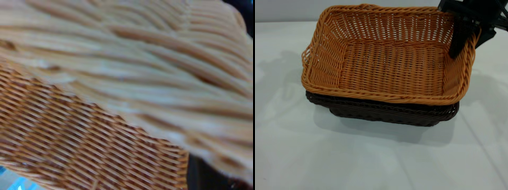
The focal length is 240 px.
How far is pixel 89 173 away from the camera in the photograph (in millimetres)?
198

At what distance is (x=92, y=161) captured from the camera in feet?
0.668

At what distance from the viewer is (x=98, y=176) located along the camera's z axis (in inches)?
7.80
